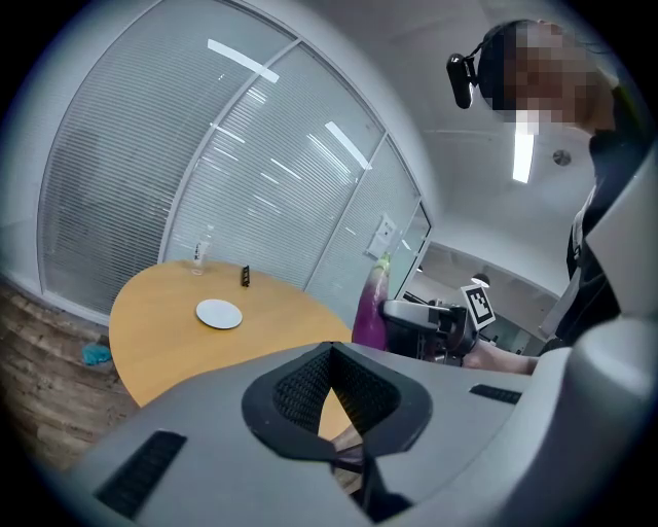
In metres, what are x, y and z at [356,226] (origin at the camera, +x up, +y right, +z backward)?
(0.362, 0.251, -1.459)

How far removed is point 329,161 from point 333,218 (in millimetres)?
460

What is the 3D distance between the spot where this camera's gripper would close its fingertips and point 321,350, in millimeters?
19

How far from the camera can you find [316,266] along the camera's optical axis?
4.442 ft

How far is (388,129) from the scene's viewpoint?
1.188 m

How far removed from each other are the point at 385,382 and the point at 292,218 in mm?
1120

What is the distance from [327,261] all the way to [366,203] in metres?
0.683

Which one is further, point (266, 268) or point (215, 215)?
point (266, 268)

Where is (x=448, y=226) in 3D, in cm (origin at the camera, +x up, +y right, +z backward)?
(69.8, 219.7, -243.1)

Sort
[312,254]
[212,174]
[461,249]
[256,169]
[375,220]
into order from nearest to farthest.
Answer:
[212,174] → [256,169] → [312,254] → [375,220] → [461,249]

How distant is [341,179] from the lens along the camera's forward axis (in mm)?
1176

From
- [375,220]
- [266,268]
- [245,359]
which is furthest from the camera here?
[375,220]

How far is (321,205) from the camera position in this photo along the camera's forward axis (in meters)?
1.164

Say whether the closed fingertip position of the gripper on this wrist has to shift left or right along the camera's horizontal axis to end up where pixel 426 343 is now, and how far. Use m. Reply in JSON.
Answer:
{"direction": "right", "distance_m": 0.138}

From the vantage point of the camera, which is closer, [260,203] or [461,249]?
[260,203]

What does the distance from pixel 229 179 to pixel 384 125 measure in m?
1.441

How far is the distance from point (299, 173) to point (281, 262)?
2.170ft

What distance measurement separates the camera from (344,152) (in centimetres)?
109.3

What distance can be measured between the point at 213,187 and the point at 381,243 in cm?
169.6

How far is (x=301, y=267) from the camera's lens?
1.271m

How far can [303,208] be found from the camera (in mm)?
1092

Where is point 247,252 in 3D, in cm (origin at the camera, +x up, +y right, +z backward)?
(8.0, -55.7, -97.0)

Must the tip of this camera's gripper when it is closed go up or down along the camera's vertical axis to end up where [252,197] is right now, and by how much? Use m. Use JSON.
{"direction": "up", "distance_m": 0.473}

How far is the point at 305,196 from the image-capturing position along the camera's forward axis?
1.064 metres

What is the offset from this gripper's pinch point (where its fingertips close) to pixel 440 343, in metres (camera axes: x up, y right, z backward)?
(-0.060, 0.151, -0.072)

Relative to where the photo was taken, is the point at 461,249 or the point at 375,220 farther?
the point at 461,249

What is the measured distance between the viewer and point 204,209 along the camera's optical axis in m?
0.723
